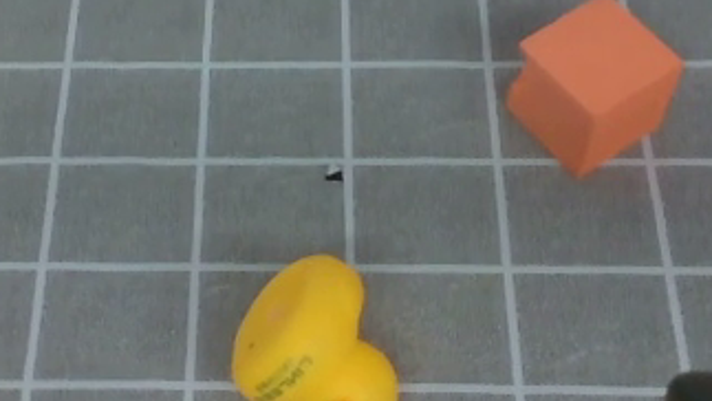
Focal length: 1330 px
### In the real world, how wide is the orange cube located at column 598, row 80? Answer in a sentence.
The span of the orange cube located at column 598, row 80 from edge to edge is 2.0 in.

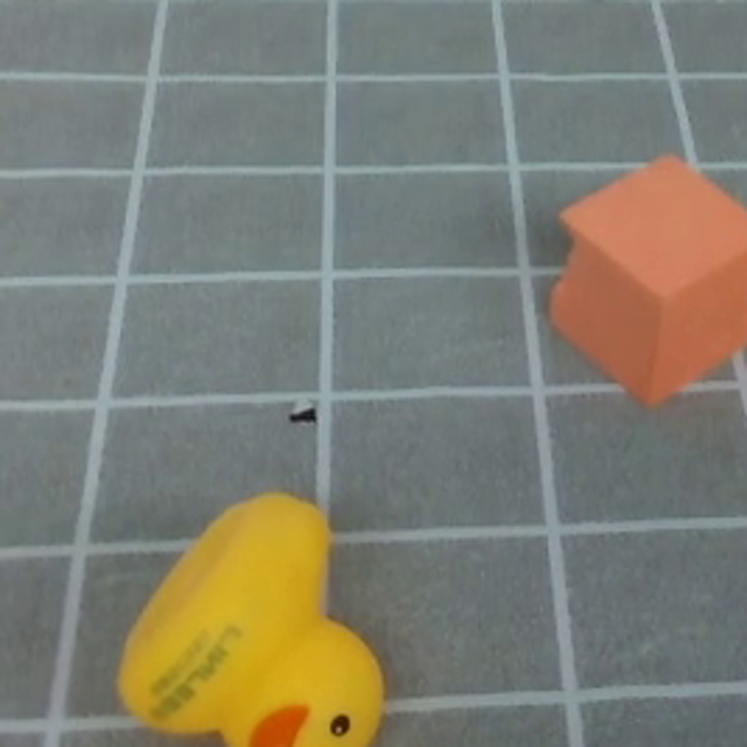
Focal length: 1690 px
### In the real world, how wide is the yellow duck? Answer in a sentence.
The span of the yellow duck from edge to edge is 1.8 in.

